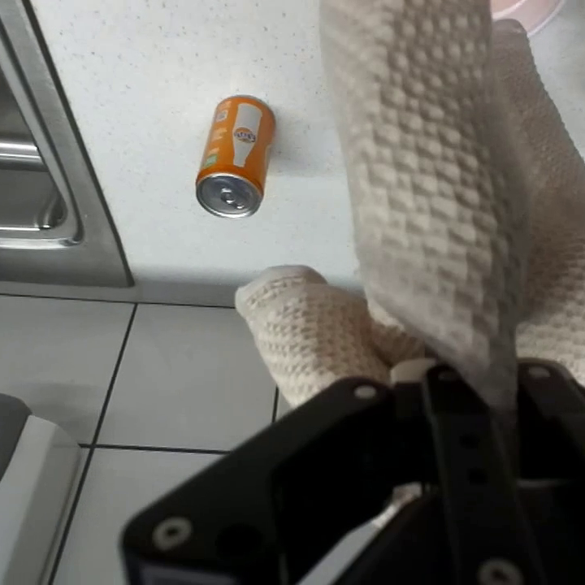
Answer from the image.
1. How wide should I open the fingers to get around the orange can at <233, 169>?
Maybe 5.3 cm.
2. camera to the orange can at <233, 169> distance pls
It's about 48.7 cm away.
